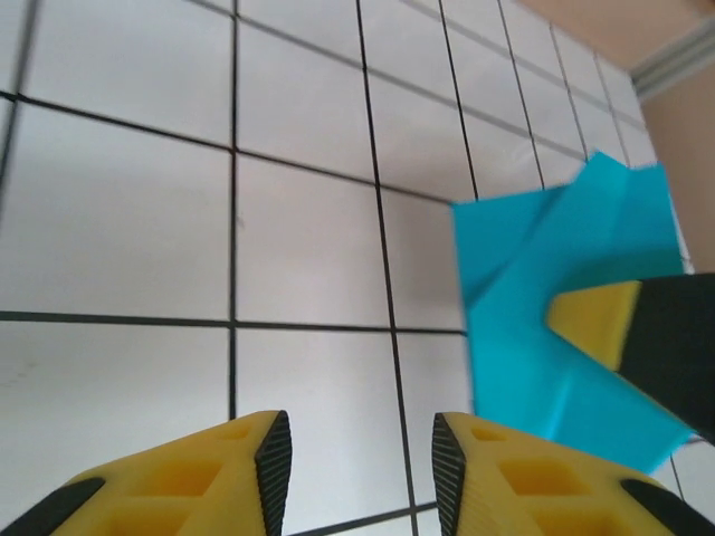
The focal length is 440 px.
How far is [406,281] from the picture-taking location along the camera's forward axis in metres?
0.289

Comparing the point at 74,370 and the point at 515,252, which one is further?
the point at 515,252

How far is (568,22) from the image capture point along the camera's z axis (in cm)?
57.5

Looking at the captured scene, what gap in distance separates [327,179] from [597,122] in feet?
1.406

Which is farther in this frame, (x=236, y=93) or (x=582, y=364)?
(x=236, y=93)

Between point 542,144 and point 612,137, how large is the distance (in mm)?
175

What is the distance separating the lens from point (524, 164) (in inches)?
16.34

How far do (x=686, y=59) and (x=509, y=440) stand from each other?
817 mm

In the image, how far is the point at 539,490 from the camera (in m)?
0.072

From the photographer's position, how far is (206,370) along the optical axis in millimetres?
206

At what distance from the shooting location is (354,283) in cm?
26.7

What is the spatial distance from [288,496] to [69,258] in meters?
0.146

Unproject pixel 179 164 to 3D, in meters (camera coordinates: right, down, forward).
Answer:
(-0.092, -0.055, 0.230)

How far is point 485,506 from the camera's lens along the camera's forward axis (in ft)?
0.197

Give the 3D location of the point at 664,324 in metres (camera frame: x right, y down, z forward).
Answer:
(0.110, 0.019, 0.156)

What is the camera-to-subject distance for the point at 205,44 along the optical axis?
262mm

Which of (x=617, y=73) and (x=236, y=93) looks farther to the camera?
(x=617, y=73)
